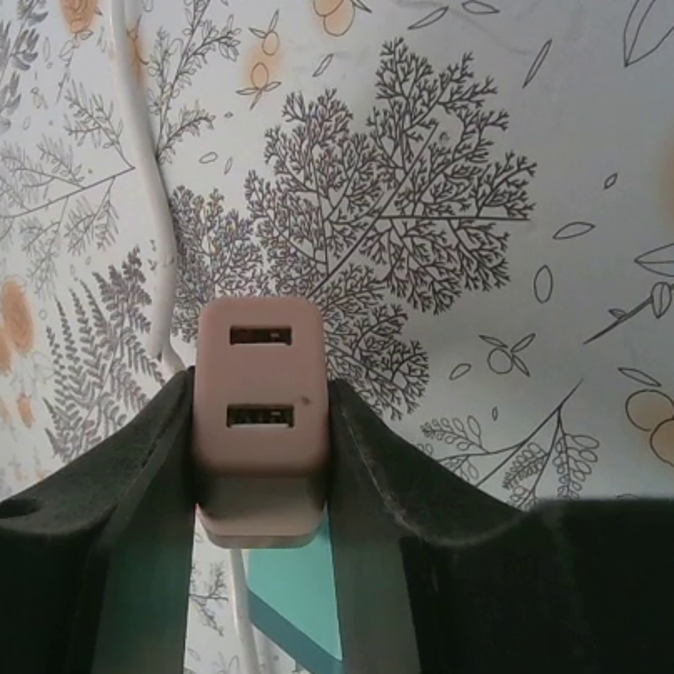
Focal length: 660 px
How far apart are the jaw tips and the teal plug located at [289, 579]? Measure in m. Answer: Distance is 0.057 metres.
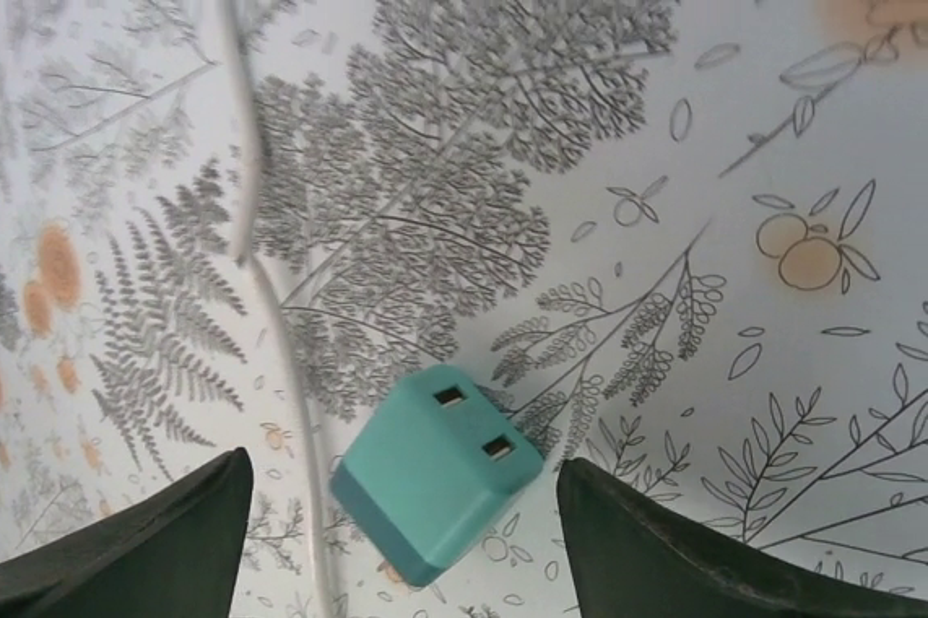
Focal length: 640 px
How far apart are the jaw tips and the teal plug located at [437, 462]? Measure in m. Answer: Distance is 0.010 metres.
